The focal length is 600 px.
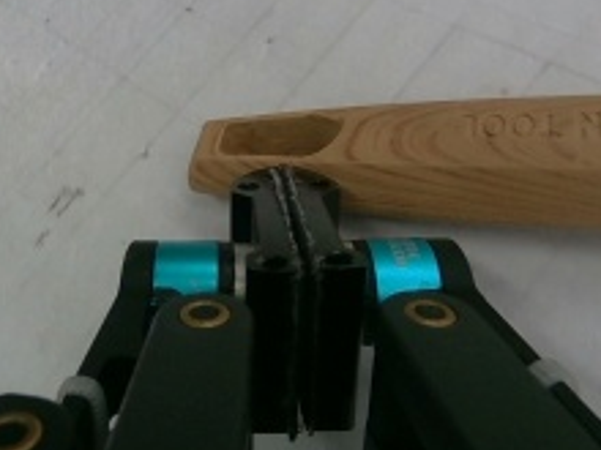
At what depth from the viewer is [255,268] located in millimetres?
73

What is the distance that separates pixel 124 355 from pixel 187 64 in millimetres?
83

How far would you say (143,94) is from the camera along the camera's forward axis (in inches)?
5.24

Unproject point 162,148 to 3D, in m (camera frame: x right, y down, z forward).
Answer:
(-0.030, -0.017, 0.126)

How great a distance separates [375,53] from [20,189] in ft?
0.278

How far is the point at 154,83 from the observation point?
134 millimetres

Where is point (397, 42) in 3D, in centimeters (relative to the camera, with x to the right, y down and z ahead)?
(2.0, -3.8, 12.4)

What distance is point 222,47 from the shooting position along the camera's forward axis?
13.4 centimetres

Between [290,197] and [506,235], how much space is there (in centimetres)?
4.0

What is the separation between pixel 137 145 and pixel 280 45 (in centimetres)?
3.9

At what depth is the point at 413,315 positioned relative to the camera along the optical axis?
2.73 inches

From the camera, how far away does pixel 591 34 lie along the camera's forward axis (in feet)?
0.381

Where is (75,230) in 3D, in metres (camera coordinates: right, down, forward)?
(-0.048, 0.001, 0.123)

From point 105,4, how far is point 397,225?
101 mm

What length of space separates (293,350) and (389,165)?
4.0 centimetres

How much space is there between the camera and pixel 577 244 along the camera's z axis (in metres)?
0.102

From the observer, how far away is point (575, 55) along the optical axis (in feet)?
0.378

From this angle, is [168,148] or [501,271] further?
[168,148]

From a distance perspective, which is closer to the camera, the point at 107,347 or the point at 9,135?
the point at 107,347

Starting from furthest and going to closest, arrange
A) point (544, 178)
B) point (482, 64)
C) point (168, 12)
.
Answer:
point (168, 12), point (482, 64), point (544, 178)

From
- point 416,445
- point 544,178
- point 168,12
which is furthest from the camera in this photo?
point 168,12

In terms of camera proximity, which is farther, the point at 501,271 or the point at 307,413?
the point at 501,271

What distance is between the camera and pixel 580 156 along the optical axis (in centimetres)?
9.3
